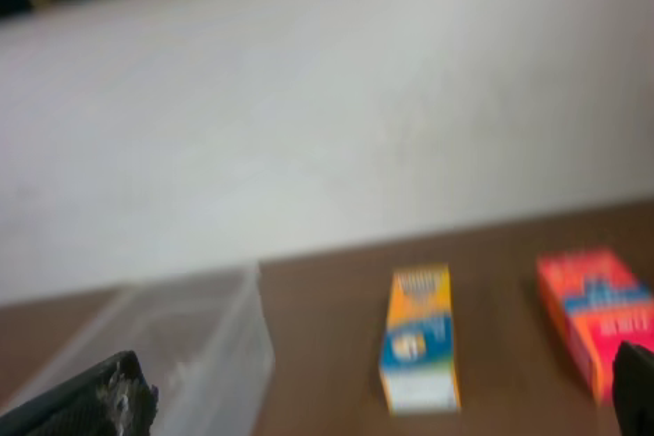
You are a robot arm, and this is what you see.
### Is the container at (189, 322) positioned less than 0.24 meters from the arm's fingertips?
nope

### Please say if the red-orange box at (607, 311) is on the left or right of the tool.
right

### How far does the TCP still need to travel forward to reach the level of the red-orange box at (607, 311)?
0.215 meters

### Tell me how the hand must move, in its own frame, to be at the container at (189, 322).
left: 0.169 meters, down: 0.211 meters, forward: 0.282 meters

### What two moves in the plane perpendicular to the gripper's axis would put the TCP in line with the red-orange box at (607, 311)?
right: 0.191 meters, down: 0.146 meters

